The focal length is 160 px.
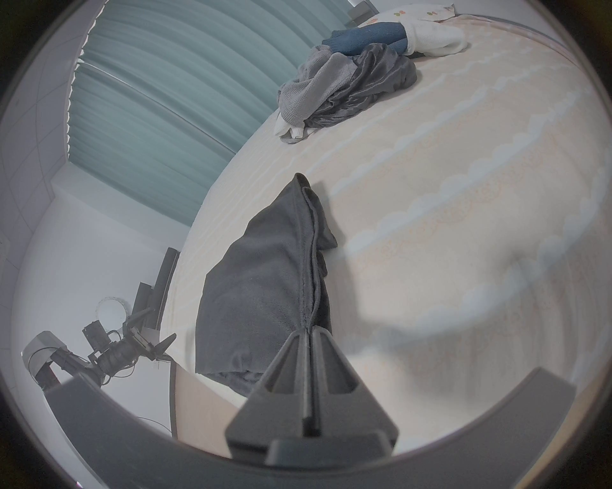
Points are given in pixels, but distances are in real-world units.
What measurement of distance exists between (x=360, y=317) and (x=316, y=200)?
11.6cm

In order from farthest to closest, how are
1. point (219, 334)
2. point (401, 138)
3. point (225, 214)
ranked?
point (225, 214) → point (219, 334) → point (401, 138)

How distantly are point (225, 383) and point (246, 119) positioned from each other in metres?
1.791

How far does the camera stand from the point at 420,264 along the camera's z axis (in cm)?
9.3

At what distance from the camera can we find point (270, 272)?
6.81 inches

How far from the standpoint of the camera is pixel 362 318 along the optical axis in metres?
0.106

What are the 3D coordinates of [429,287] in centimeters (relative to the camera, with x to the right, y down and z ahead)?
(7.5, 2.6, 8.4)

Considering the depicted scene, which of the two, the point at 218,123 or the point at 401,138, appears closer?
the point at 401,138

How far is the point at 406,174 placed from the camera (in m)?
0.124

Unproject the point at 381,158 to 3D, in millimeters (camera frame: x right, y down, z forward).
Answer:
(79, -90, 151)

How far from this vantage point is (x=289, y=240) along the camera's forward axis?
0.168 m

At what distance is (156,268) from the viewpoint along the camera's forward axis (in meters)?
1.911

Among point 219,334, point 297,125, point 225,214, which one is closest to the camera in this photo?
point 219,334

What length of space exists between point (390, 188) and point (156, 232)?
2.923 m

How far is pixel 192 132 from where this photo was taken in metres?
1.259

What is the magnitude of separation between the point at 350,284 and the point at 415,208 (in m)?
0.077

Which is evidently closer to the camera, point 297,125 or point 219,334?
point 219,334

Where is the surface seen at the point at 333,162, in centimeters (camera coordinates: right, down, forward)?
(3.7, -10.9, 20.4)

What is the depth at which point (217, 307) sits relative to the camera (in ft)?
0.769

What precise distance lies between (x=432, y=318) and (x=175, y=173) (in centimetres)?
243.8

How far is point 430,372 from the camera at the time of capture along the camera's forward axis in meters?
0.063

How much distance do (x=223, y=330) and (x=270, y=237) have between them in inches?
5.63

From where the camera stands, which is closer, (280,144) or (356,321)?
(356,321)
